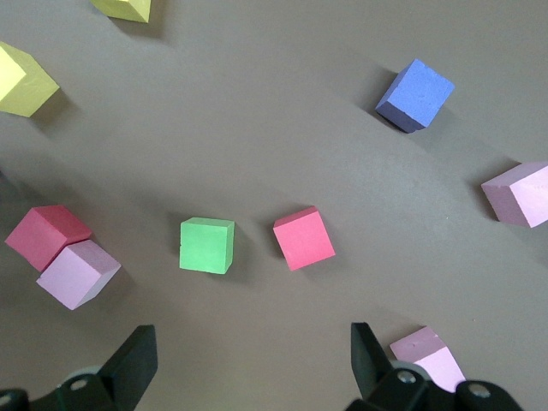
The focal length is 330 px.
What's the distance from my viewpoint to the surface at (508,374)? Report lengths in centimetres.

about 47.1 centimetres

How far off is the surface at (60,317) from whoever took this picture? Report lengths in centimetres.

about 49.2 centimetres

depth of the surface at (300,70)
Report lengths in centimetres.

about 44.8 centimetres

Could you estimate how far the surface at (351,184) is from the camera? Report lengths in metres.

about 0.458 metres

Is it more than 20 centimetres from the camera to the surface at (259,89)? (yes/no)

yes

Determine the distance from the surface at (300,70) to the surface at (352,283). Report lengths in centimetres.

about 30.4 centimetres

